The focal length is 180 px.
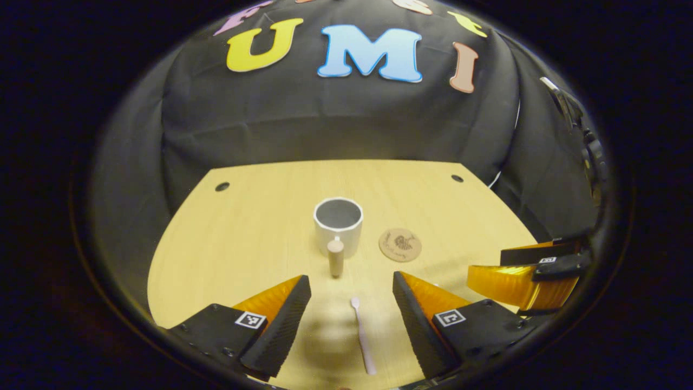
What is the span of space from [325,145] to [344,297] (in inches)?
24.78

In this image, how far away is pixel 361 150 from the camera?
712 mm

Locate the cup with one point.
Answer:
(337,225)

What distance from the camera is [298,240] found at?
37.8 centimetres

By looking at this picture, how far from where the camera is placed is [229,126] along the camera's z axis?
60.3cm

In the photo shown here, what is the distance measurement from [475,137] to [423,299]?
0.902 m

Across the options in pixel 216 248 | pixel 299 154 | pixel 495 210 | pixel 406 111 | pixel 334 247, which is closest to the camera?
pixel 334 247

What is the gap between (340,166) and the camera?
687 mm

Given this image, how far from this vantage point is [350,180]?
1.971ft

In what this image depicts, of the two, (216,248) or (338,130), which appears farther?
(338,130)

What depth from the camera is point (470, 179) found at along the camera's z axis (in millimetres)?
655

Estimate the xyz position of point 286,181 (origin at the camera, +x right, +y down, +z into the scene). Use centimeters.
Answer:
(-21.5, -6.8, 59.1)

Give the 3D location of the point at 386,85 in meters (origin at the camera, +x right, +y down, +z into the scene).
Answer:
(0.153, -0.490, 0.522)

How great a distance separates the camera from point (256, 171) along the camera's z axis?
0.652 metres

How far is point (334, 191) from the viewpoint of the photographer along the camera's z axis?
0.545 m

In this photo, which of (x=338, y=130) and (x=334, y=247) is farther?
(x=338, y=130)

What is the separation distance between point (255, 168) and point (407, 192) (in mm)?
623

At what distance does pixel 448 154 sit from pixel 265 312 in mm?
901
